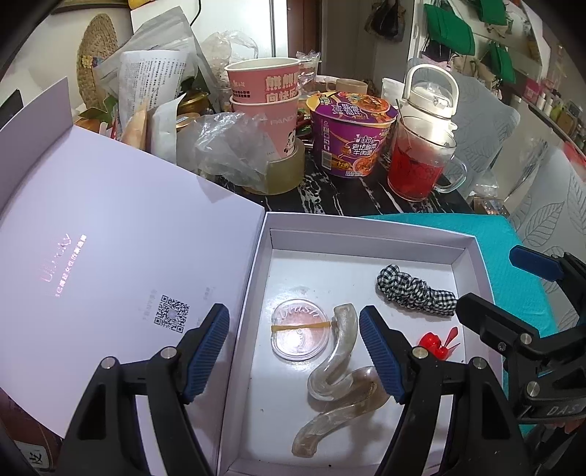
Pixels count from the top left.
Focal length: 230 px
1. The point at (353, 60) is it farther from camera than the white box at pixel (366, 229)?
Yes.
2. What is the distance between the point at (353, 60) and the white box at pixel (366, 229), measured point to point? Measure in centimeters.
295.2 cm.
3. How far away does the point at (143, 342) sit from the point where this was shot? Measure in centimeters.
9.9 cm.
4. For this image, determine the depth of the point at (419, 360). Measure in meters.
0.067 m.
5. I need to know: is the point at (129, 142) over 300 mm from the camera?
No.
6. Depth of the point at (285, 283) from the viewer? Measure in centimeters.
21.5 cm.
